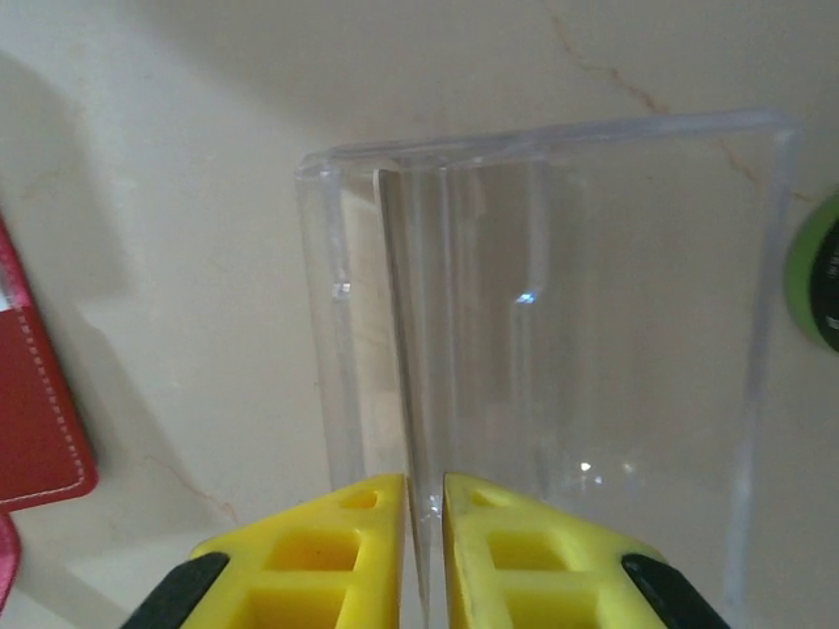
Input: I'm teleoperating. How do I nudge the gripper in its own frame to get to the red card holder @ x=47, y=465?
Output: 11.0 cm to the left / 3.5 cm down / 4.4 cm forward
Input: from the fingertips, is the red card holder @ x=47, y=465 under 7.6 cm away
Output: no
